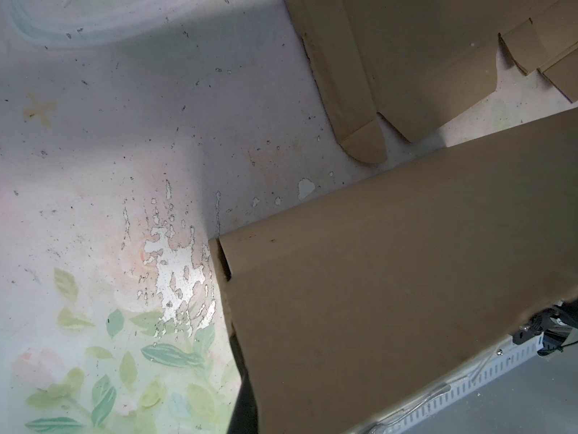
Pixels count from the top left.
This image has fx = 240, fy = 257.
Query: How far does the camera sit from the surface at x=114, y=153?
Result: roughly 0.193 m
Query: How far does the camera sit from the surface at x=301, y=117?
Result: roughly 0.248 m
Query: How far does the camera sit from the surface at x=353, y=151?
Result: roughly 0.272 m
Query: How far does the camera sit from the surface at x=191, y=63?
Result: roughly 0.206 m
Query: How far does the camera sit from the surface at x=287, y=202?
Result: roughly 0.256 m
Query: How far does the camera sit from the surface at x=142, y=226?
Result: roughly 0.208 m
